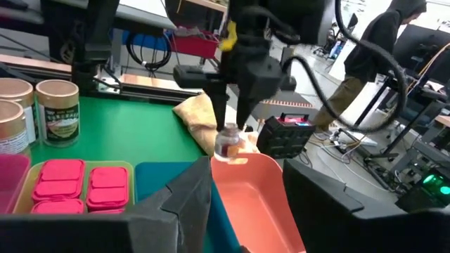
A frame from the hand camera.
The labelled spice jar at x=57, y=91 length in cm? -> About 11.9 cm.
